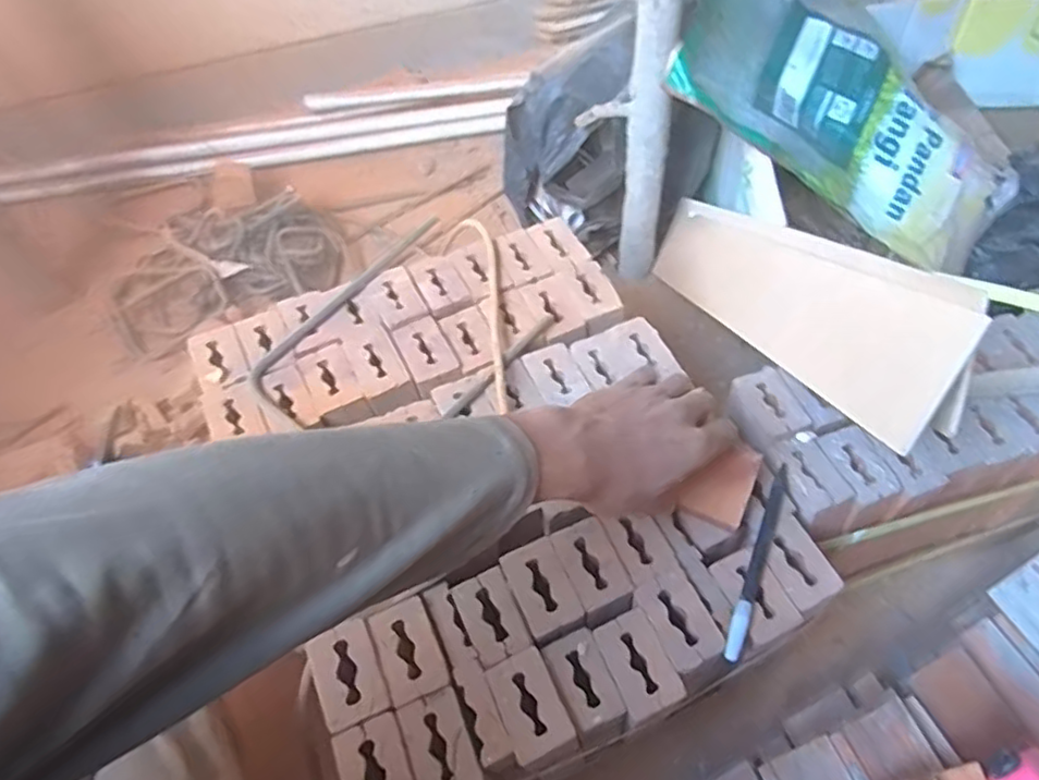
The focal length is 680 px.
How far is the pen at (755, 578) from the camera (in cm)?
47.5
